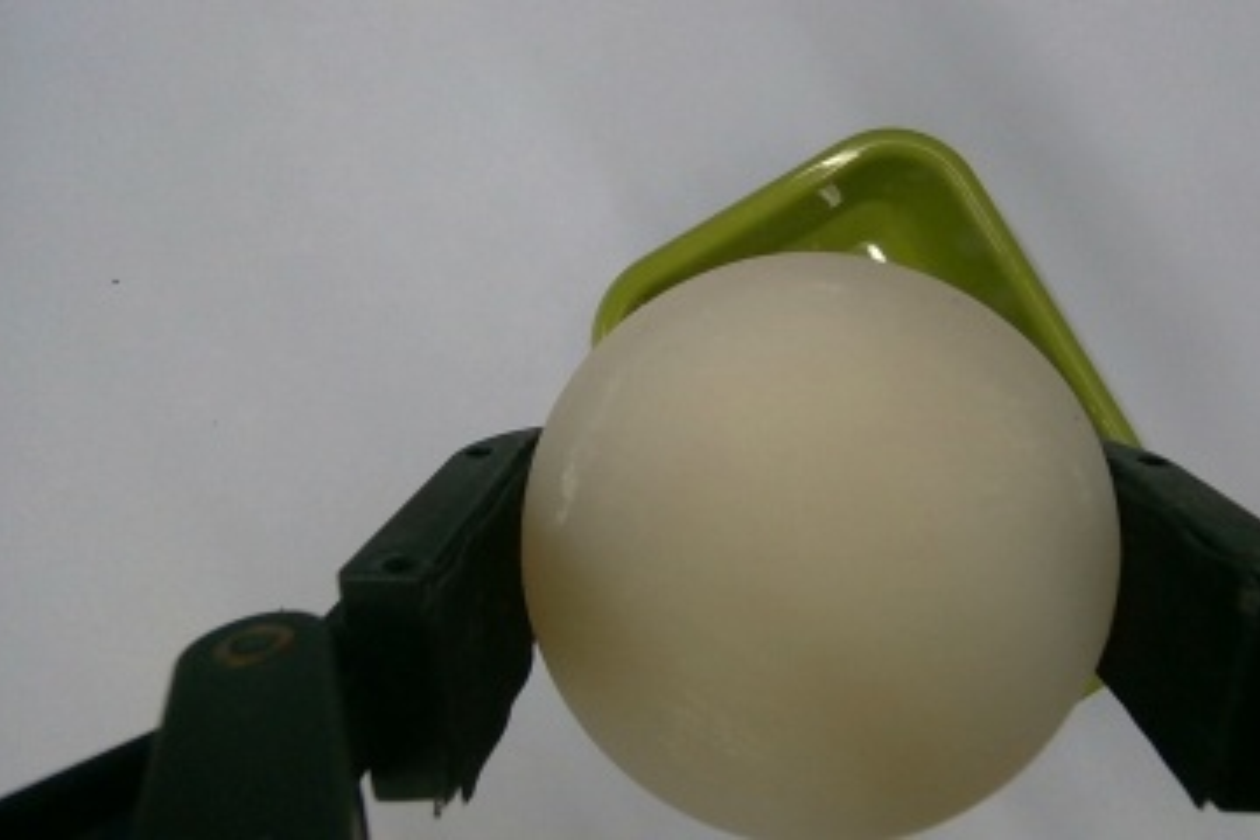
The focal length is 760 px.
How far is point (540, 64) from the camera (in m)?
0.20
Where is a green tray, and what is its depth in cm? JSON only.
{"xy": [883, 201], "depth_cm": 18.0}
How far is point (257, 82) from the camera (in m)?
0.20
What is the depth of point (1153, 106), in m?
0.20
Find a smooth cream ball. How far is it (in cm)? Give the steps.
Position in the image: (824, 526)
Endpoints: (523, 547), (1118, 547)
Span in the image = 1118 - 523 = 595 px
Actual span ≈ 6.2 cm
Distance = focal length · actual span / span in the image = 760 · 6.2 / 595 = 7.9 cm
